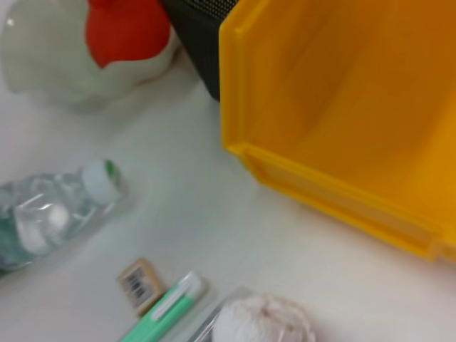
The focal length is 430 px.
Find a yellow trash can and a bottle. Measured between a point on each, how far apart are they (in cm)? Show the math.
Yellow trash can: pixel (342, 107), depth: about 31.2 cm
Bottle: pixel (43, 214), depth: about 30.8 cm
Difference in the image plane: about 22.7 cm
Depth difference = 31.2 - 30.8 = 0.4 cm
Total distance = sqrt(difference in the image plane^2 + depth difference^2) = sqrt(22.7^2 + 0.4^2) = 22.7 cm
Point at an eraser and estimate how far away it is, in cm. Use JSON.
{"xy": [140, 284], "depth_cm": 28.1}
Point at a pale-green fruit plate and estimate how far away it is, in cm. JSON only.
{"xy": [43, 53], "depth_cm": 43.1}
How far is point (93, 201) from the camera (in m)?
0.317
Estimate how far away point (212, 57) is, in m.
0.287
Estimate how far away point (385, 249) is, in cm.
25.5
